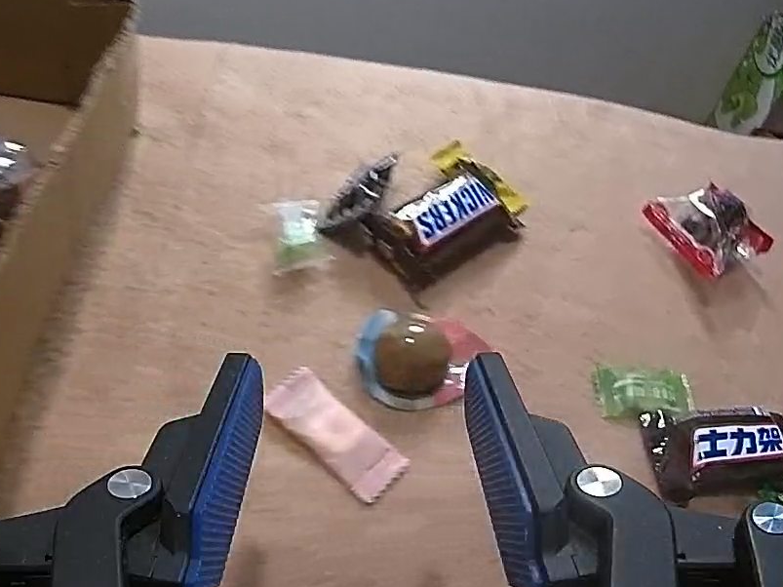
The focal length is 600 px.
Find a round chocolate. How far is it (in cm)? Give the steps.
Location: (411, 348)
Opposite edges: (412, 314), (412, 397)
Size in the image = 397 - 314 = 83 px
Actual size ≈ 3.0 cm
Distance from the camera = focal length · actual size / size in the image = 600 · 3.0 / 83 = 21.7 cm
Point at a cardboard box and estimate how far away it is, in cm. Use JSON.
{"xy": [53, 53], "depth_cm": 25.0}
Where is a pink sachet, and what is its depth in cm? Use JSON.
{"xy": [302, 405], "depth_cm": 19.1}
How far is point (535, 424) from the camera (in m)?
0.093
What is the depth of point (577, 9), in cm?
79.0
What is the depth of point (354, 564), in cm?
15.6
